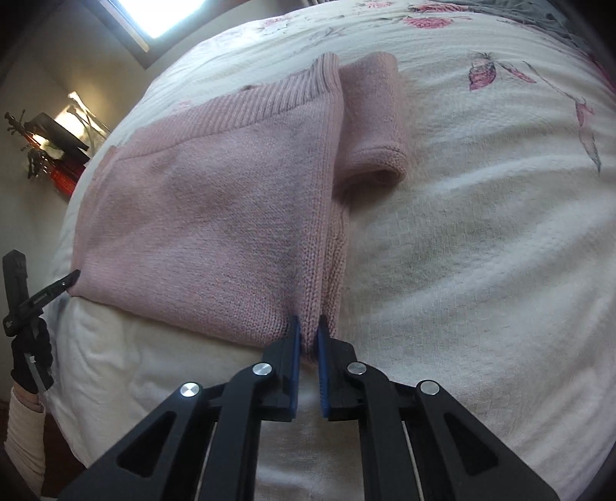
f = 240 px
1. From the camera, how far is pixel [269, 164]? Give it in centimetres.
about 15.4 cm
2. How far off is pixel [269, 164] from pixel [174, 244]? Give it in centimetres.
about 9.6 cm
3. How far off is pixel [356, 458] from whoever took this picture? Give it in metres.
about 0.083 m
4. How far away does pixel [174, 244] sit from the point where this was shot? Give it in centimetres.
about 16.6 cm
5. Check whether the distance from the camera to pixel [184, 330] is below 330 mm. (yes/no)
yes
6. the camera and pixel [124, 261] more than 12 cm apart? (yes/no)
yes
